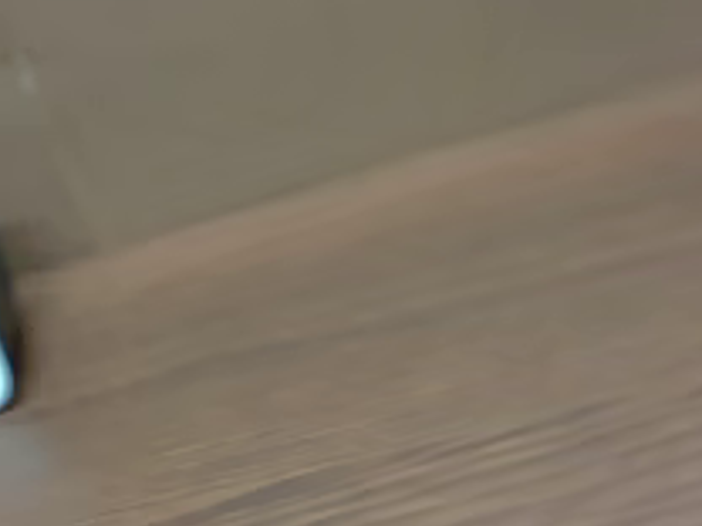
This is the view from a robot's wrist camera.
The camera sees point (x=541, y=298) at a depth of 0.475 m.
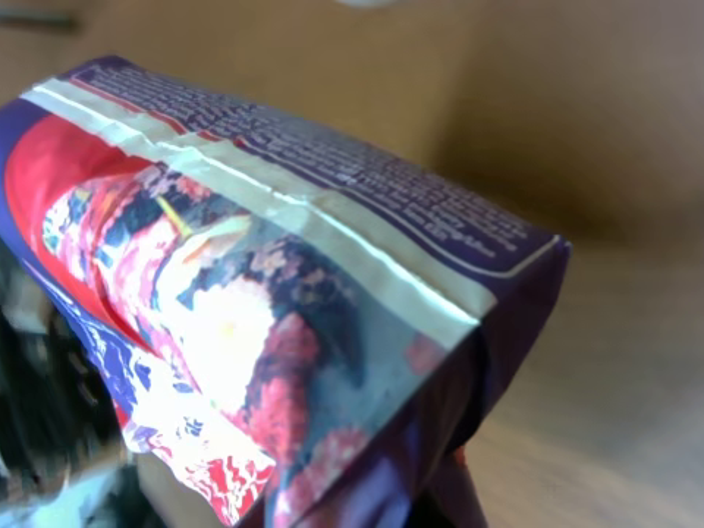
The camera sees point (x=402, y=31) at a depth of 0.214 m.
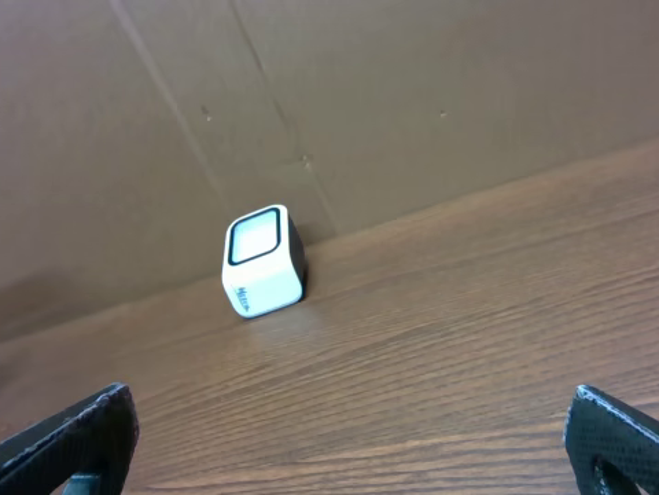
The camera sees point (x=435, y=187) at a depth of 0.601 m.
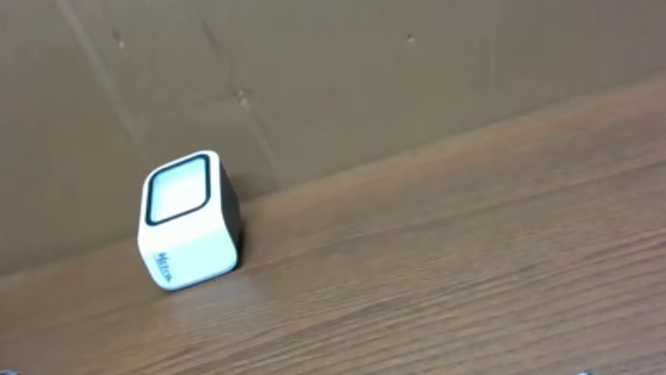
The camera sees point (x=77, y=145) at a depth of 0.649 m.
